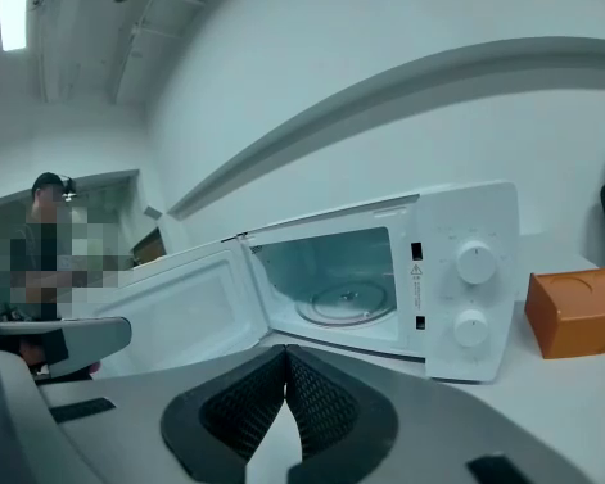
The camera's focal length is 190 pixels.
Operator: Find the distance between the surface at (263,372) and the camera. Give it in centimetres.
Robot: About 8.4 cm.
Operator: If I'm looking through this camera, how far away is the surface at (411,256), in centimetres?
Robot: About 22.7 cm.
Operator: What's the distance to the surface at (294,73) from the camera position, in centimetres?
Robot: About 78.2 cm.
Operator: Which object lies further away from the lens, the surface at (158,96) or the surface at (401,84)?
Robot: The surface at (158,96).
Operator: is the surface at (452,310) behind the surface at (308,263) depth-wise
(yes/no)
Robot: No.
Operator: I'd like to know the distance between the surface at (401,84) and the surface at (308,263). Give it in centimetres.
Robot: About 87.0 cm.
